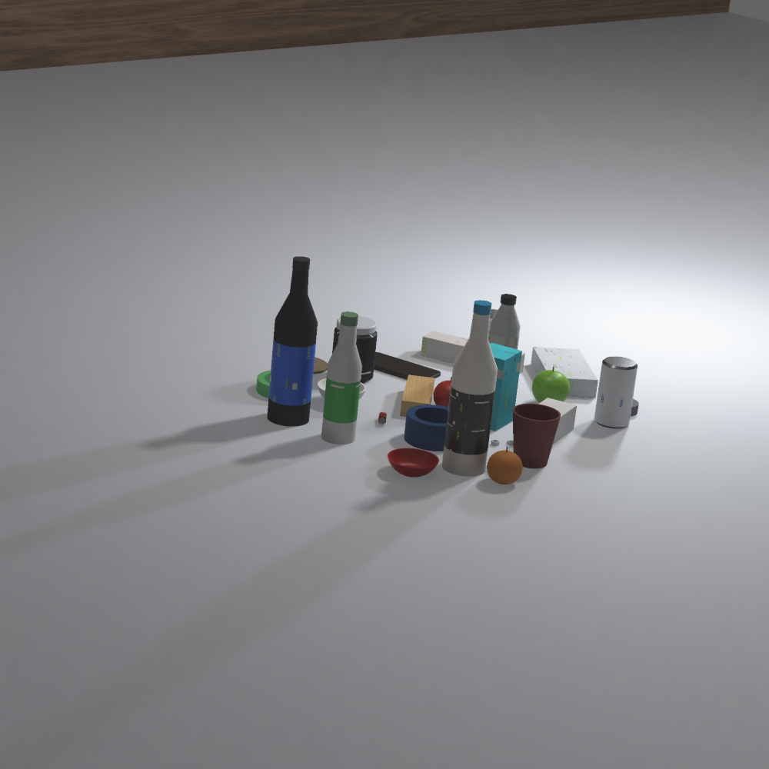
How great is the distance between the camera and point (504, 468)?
340.1 cm

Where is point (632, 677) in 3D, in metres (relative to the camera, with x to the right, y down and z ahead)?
(0.347, 0.411, 2.818)

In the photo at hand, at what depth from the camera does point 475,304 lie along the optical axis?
337.5 centimetres

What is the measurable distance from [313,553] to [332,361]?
0.49 m

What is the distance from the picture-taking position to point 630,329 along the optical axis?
4.31m

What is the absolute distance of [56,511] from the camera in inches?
124.33

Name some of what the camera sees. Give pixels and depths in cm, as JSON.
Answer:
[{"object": "box", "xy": [567, 367], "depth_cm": 392.5}]

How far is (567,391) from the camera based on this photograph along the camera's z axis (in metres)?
3.80

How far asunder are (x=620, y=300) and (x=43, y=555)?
187.5 cm

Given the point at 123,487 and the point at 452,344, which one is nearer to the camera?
the point at 123,487

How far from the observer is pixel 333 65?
21.908 ft

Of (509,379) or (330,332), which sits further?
(330,332)

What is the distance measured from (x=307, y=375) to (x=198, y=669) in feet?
3.10

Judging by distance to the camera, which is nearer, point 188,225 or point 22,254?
point 22,254

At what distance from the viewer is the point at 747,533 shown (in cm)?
333.6

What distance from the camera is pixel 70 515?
3147 mm

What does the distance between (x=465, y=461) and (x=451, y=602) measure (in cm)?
49.4

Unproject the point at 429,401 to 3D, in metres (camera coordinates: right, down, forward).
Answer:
(0.082, 0.030, 3.692)
